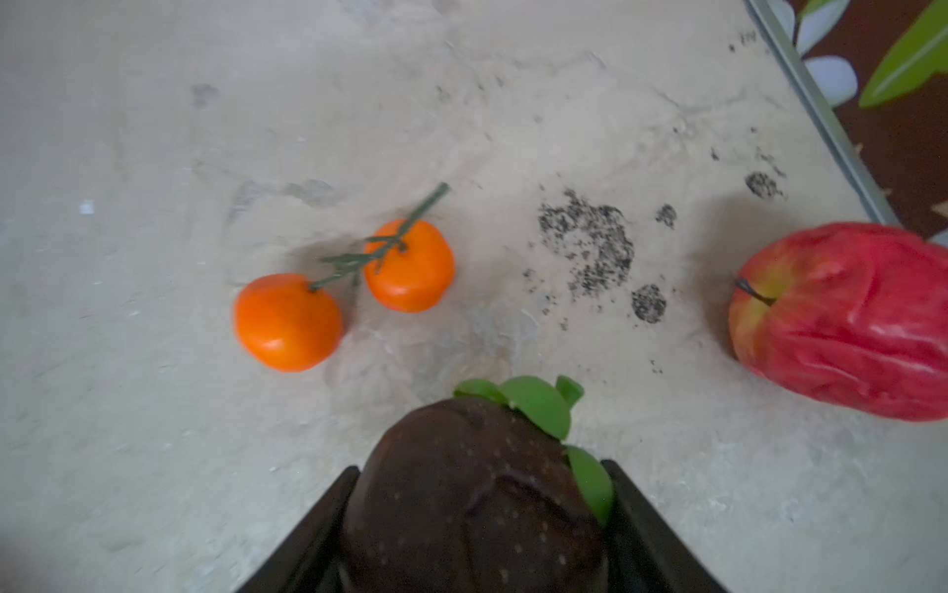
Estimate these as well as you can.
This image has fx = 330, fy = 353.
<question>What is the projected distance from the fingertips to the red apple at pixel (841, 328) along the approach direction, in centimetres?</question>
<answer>3.8 centimetres</answer>
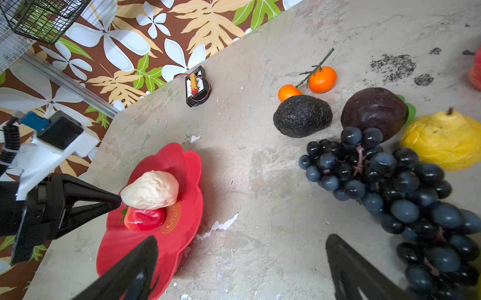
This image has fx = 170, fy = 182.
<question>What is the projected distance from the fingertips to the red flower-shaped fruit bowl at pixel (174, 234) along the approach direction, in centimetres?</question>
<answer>14.7 centimetres</answer>
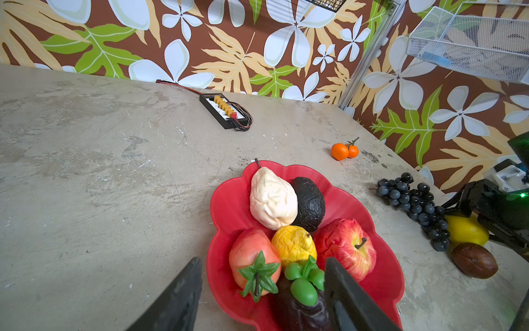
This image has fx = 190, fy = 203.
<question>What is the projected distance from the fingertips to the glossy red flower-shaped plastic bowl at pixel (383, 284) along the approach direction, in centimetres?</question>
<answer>7.6 centimetres</answer>
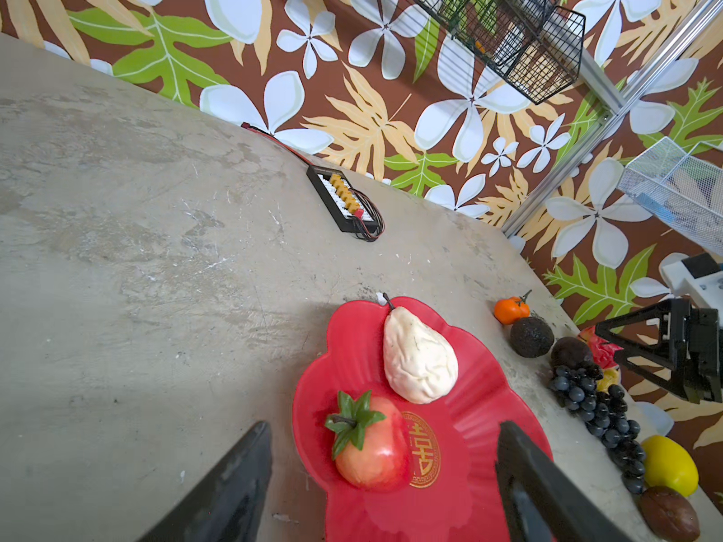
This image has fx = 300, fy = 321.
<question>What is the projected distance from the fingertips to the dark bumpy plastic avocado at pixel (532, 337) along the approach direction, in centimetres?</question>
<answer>29.7 centimetres</answer>
